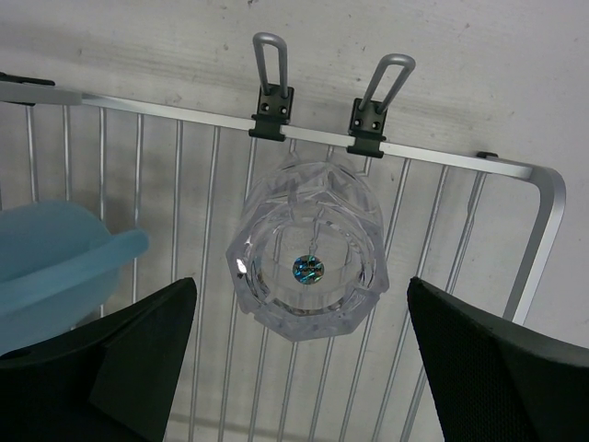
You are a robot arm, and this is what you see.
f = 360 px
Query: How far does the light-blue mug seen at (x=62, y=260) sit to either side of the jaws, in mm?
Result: The left-right offset of the light-blue mug seen at (x=62, y=260) with respect to the end effector is 123 mm left.
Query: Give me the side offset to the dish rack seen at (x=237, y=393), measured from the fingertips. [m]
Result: Seen from the wrist camera, the dish rack seen at (x=237, y=393) is offset from the fingertips by 0.057 m left.
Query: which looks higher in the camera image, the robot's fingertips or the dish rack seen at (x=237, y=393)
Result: The robot's fingertips are higher in the camera image.
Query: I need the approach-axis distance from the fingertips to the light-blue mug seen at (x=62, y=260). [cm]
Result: Measured along the approach axis, the fingertips are short of the light-blue mug seen at (x=62, y=260) by 2.3 cm.
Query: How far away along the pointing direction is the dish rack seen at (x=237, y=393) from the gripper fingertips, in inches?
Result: The approach-axis offset between the TCP and the dish rack seen at (x=237, y=393) is 0.4 in.
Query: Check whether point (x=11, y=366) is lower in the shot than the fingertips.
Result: Yes.
